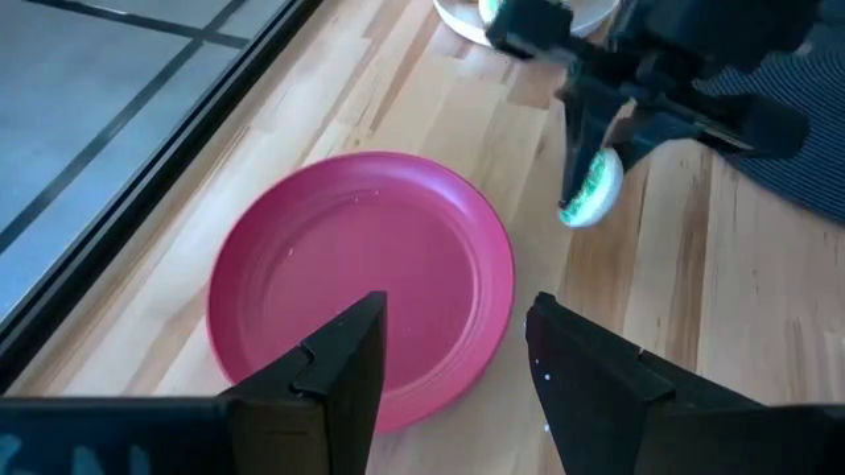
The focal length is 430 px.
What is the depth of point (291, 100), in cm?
40.1
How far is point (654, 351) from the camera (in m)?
0.263
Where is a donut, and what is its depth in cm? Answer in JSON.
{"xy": [590, 188], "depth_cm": 24.6}
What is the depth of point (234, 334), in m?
0.273
